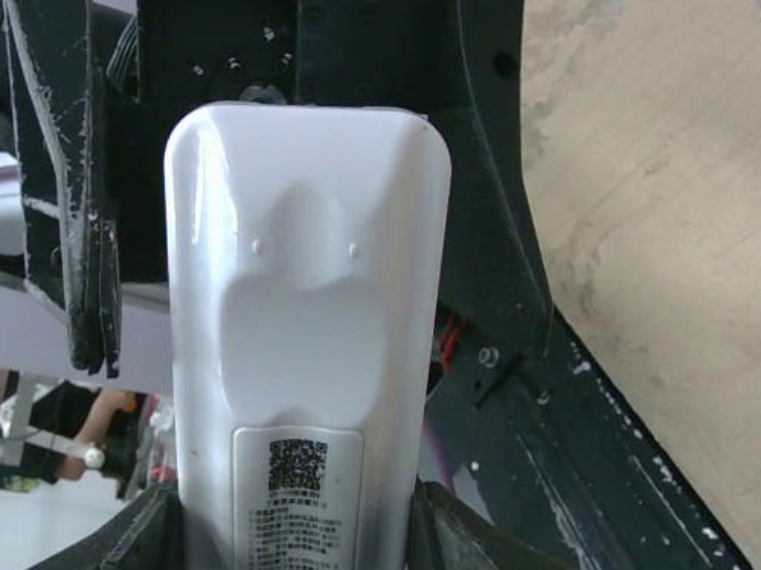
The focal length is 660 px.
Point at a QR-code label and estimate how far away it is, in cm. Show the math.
Location: (298, 491)
Opposite edges: (240, 541), (354, 541)
Size in pixels = 354 - 240 = 114 px
True size ~ 2.2 cm
Distance = focal length * true size / size in pixels = 660 * 2.2 / 114 = 12.7 cm
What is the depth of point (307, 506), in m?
0.12
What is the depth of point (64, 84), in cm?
14.3
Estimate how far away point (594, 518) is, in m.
0.34
